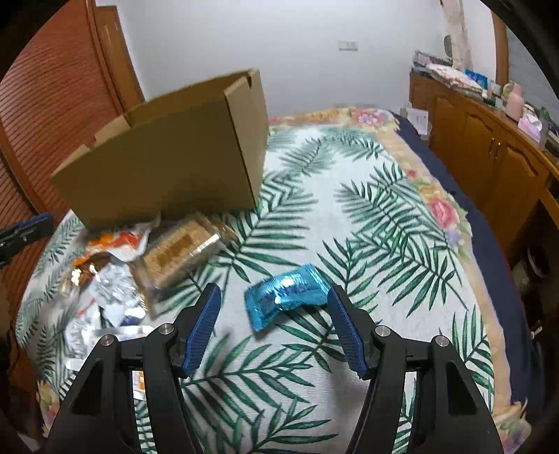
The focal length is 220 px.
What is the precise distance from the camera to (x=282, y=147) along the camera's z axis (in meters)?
0.315

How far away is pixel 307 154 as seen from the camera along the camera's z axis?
0.290 m

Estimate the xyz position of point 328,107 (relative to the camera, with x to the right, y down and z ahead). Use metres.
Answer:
(0.505, -1.152, 1.711)

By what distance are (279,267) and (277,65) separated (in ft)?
6.271

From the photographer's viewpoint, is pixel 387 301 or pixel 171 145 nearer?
pixel 387 301

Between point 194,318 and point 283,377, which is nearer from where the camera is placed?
point 194,318

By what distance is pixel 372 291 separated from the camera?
146 mm

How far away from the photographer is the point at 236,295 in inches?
6.46

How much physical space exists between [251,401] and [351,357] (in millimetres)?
82

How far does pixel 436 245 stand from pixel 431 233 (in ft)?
0.046

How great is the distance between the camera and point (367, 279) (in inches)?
6.05

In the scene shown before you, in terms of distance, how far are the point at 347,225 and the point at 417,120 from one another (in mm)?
1853

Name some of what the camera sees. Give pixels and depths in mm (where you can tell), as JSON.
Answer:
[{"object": "slatted wardrobe", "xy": [52, 91]}, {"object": "wooden cabinet", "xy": [489, 157]}, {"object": "blue foil packet", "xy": [285, 297], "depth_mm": 136}]

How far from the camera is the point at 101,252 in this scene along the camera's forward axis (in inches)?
7.70

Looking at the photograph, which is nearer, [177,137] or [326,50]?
[177,137]

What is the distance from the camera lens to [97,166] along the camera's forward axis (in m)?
0.172

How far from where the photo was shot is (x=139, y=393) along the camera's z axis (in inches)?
4.16

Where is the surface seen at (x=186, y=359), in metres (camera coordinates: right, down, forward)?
(-0.032, 0.046, 0.063)
